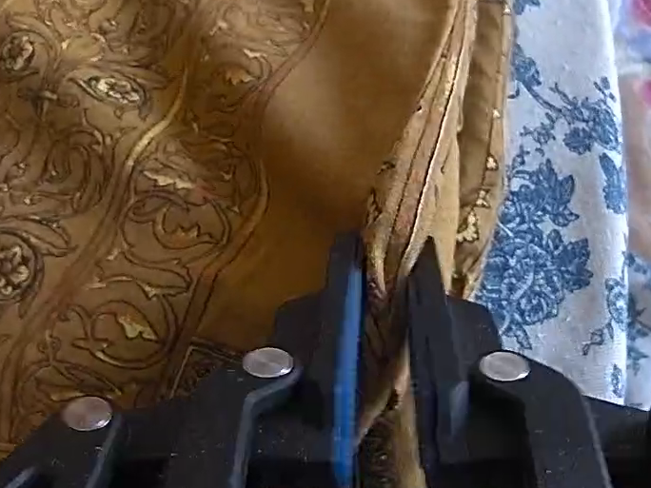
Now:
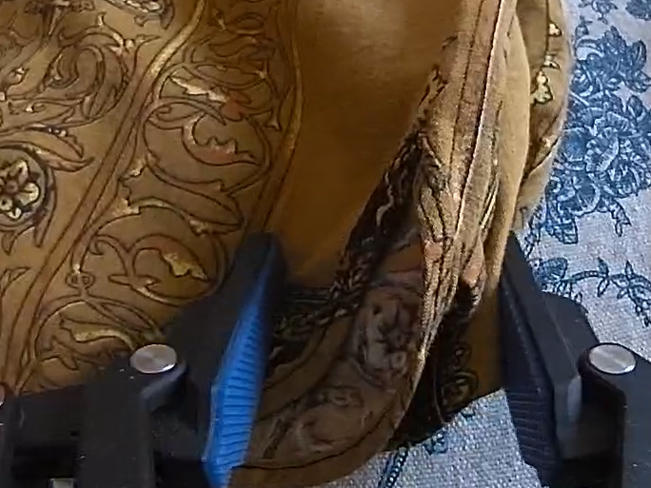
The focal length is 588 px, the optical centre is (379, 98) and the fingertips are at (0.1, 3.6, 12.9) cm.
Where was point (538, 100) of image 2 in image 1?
[465, 239]
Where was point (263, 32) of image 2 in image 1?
[233, 142]
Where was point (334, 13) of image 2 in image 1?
[293, 134]
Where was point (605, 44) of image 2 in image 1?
[538, 176]
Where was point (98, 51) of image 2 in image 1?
[84, 150]
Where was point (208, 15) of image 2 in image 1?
[184, 116]
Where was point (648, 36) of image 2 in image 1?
[579, 171]
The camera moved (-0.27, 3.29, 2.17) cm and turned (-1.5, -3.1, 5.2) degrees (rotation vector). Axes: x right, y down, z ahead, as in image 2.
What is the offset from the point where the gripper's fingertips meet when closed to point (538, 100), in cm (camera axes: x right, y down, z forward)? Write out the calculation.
Match in image 1: (465, 239)
Lens distortion: small
Without the rotation = (465, 239) rotated by (1.5, 3.1, -5.2) degrees = (509, 214)
Shift in y = 214 - 100 = 114 px
Pixels from centre = 214 - 98 = 116 px
Depth = (focal length * move down - pixels from centre * move ahead) / shift = (588 * 3.29 - 116 * 2.17) / 114 = (1934.52 - 251.72) / 114 = 1682.8 / 114 = 14.8 cm
Right of the camera = (x - centre x) * depth / focal length = (538 - 379) * 14.8 / 588 = 4.0 cm
Down from the camera = (y - centre y) * depth / focal length = (100 - 98) * 14.8 / 588 = 0.1 cm
From the fingertips = (right, down, depth) - fingertips = (4.0, 0.1, 14.8) - (0.1, 3.6, 12.9) = (3.9, -3.5, 1.9) cm
Is that point where the fingertips would close? no
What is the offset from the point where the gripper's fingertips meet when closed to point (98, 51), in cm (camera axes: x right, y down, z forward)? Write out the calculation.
Match in image 1: (84, 150)
Lens distortion: too large to triangulate
Depth ~ 14.2 cm
Right of the camera ~ -7.4 cm
Down from the camera ~ -1.2 cm
From the fingertips = (right, down, depth) - fingertips = (-7.4, -1.2, 14.2) - (0.1, 3.6, 12.9) = (-7.5, -4.8, 1.3) cm
Is that point where the fingertips would close? no
